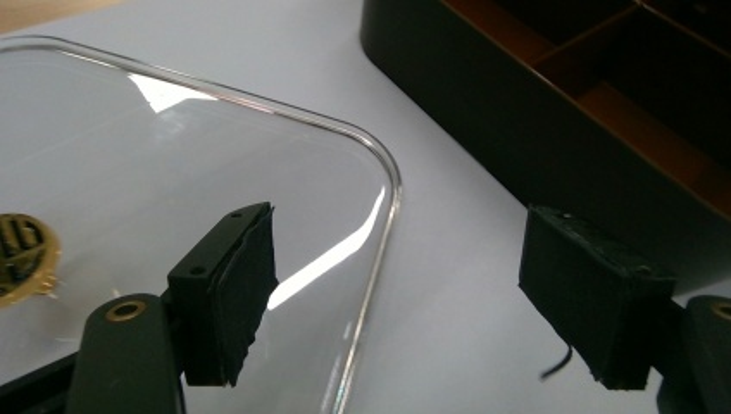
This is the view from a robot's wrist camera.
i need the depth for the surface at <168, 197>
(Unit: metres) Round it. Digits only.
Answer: 0.18
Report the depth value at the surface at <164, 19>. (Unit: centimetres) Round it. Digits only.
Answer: 24
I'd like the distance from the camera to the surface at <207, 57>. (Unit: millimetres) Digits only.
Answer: 228
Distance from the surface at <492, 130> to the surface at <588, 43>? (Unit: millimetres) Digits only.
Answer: 84
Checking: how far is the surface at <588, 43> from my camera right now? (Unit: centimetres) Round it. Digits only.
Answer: 21
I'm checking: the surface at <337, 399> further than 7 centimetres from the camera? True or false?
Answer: true
